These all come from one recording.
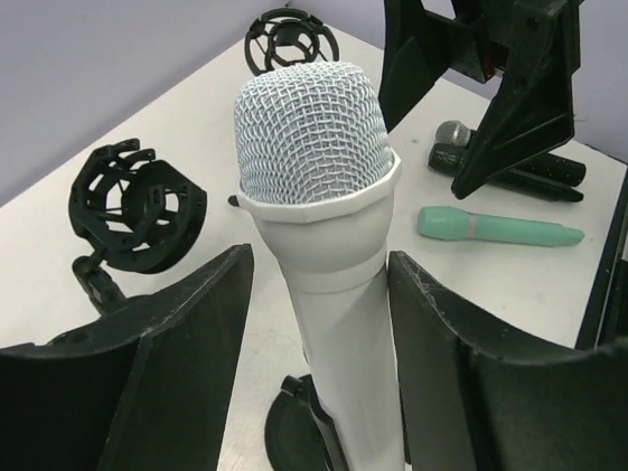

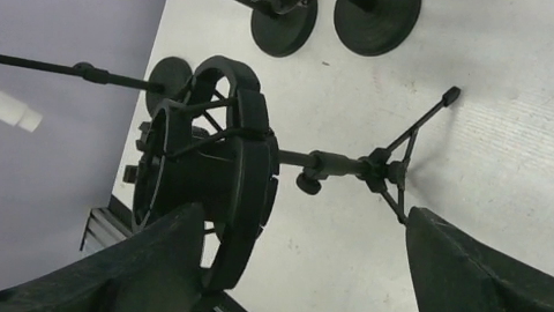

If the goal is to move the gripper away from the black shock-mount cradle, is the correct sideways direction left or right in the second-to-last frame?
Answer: Right
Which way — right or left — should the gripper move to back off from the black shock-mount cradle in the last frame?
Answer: Left
